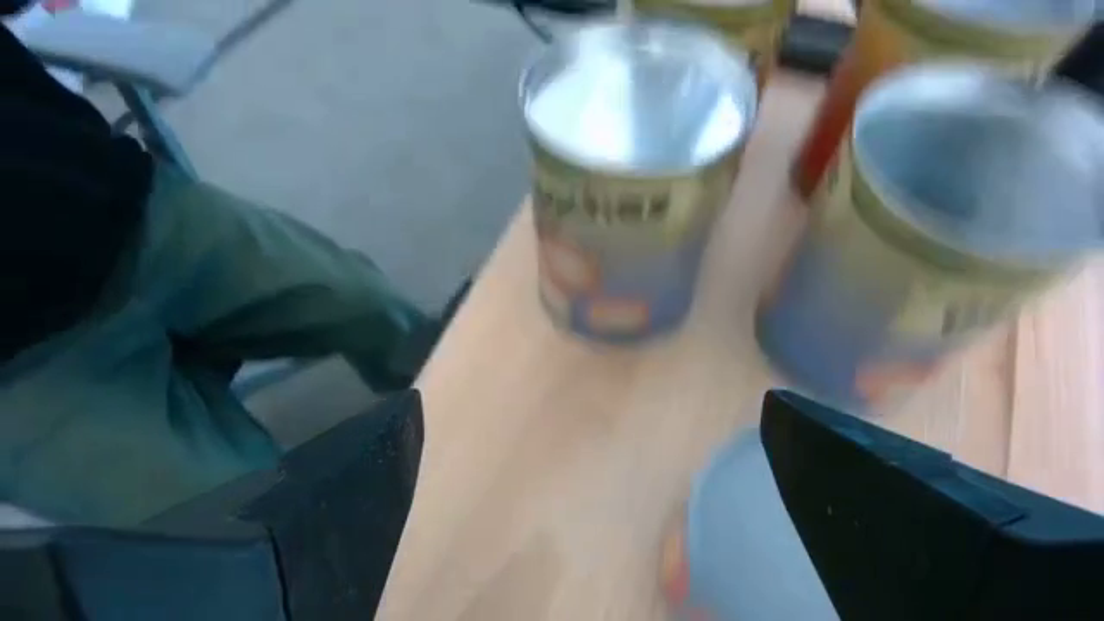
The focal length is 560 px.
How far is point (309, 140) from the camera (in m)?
1.687
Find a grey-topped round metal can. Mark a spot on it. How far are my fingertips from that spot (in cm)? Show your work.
Where the fingertips would meet: pixel (603, 407), depth ≈ 10.9 cm
Grey-topped round metal can: pixel (639, 87), depth ≈ 16.2 cm
Forward = object depth - fingertip depth = 16.2 - 10.9 = 5.3 cm
Right of the fingertips ≈ 1.6 cm
Down from the fingertips ≈ -8.5 cm
Total distance = √(forward² + right² + down²) = √(5.3² + 1.6² + (-8.5)²) = 10.1 cm
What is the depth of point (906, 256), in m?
0.135
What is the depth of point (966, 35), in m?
0.173
